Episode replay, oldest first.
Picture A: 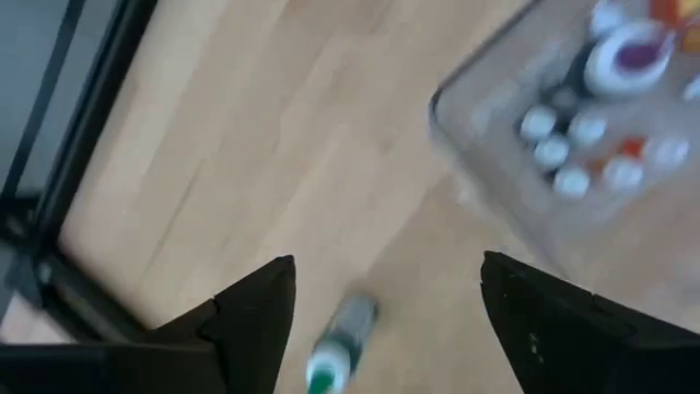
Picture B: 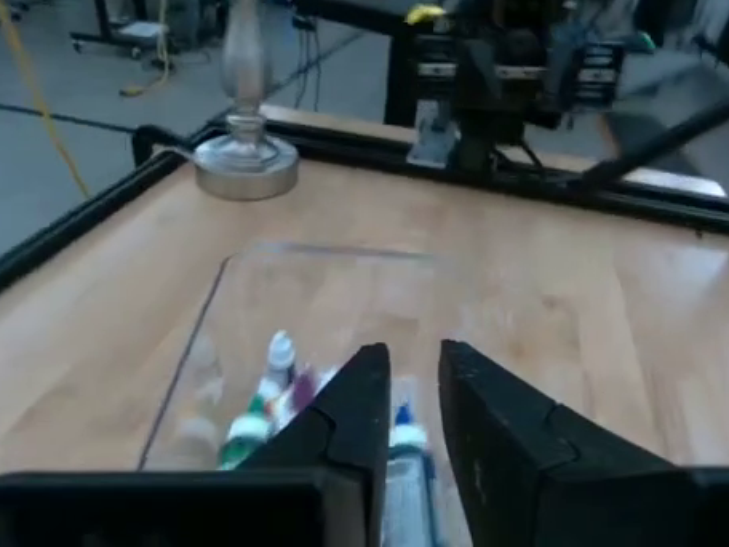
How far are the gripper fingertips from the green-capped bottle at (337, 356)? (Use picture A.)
0.151 m

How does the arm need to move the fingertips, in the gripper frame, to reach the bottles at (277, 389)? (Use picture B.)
0.070 m left; 0.154 m down; 0.218 m forward

